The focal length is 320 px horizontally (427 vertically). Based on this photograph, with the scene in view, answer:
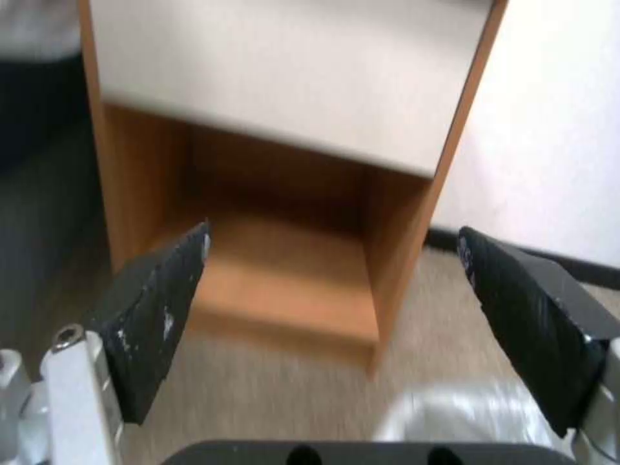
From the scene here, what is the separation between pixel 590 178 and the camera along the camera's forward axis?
69.1 cm

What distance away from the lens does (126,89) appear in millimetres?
312

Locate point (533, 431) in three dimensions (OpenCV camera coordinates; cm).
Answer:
(36.0, 24.1, 49.9)

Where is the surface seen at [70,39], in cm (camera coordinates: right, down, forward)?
(-24.8, -14.9, 32.1)

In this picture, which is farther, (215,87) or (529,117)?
(529,117)

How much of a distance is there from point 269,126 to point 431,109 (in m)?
0.17

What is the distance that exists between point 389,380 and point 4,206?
53.4 centimetres

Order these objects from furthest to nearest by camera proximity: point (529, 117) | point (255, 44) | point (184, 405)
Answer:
point (529, 117), point (184, 405), point (255, 44)

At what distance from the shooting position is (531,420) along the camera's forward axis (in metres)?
0.51

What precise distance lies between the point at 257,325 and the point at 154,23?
30.6 cm

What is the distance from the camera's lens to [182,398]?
0.41 meters

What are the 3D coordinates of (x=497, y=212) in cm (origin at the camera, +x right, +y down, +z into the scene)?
(43.9, -3.5, 73.2)

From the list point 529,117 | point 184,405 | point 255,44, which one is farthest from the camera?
point 529,117

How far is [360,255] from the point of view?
57.8 cm

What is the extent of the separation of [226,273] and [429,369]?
1.186ft

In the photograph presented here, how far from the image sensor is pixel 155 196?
0.48 metres

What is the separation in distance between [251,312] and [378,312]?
7.55 inches

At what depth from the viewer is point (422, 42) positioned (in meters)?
0.29

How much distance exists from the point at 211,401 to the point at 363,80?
1.138 ft

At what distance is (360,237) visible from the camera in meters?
0.61

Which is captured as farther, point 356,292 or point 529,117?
point 529,117

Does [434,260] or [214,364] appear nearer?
[214,364]

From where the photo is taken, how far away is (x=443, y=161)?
0.34 meters
